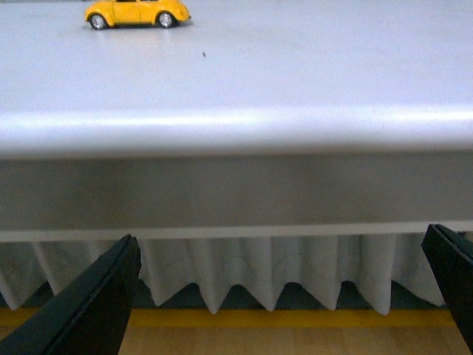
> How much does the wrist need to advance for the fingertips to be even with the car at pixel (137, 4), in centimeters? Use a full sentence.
Depth-wise, along the approach, the car at pixel (137, 4) lies in front of the fingers by 34.3 cm.
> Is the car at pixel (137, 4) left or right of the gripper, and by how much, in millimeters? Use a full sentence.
With respect to the gripper tips, the lateral displacement of the car at pixel (137, 4) is 119 mm left.
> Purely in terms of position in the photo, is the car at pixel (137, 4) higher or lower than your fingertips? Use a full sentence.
In the photo, the car at pixel (137, 4) appears higher than the fingertips.
